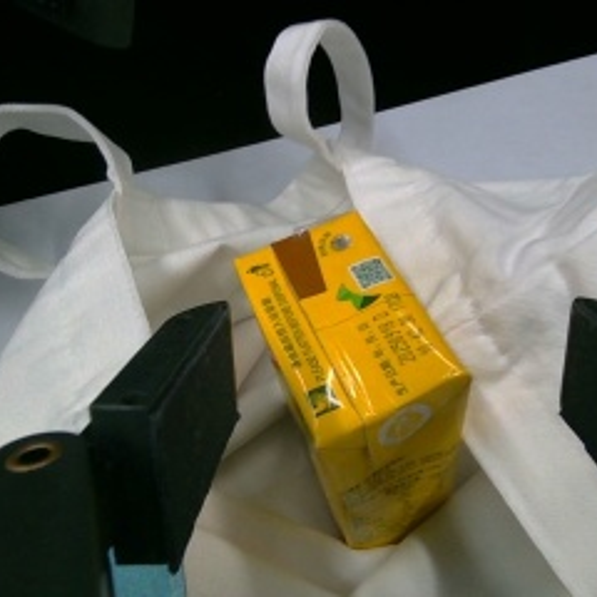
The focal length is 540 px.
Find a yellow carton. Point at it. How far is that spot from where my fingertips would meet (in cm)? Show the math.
Where the fingertips would meet: pixel (397, 330), depth: about 11.2 cm
Yellow carton: pixel (356, 374), depth: about 12.6 cm
Ahead = object depth - fingertip depth = 12.6 - 11.2 = 1.4 cm
Right of the fingertips: about -0.8 cm
Down from the fingertips: about 1.1 cm
Straight-line distance = sqrt(ahead^2 + right^2 + down^2) = sqrt(1.4^2 + (-0.8)^2 + 1.1^2) = 2.0 cm
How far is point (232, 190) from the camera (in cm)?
34.3
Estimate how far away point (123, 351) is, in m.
0.14
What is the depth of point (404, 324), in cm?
13.3
